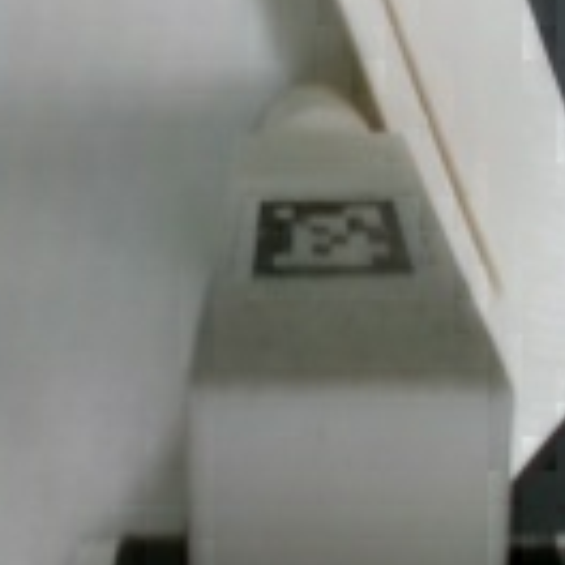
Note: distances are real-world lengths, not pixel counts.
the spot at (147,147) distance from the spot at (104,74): 1.3 centimetres
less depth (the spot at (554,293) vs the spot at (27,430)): the spot at (554,293)
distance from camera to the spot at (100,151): 15.4 centimetres
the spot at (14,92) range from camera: 15.2 centimetres
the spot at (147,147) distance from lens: 15.4 centimetres
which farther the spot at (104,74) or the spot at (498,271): the spot at (104,74)
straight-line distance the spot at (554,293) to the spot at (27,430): 12.0 centimetres
